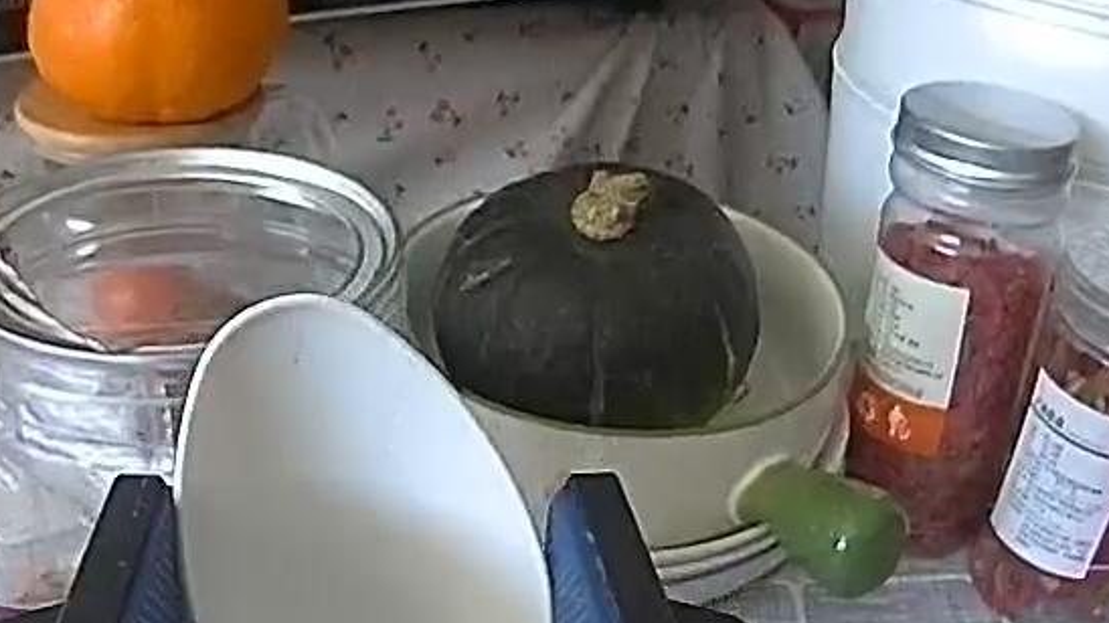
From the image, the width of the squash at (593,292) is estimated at 0.097 m.
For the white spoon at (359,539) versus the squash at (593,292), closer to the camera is the white spoon.
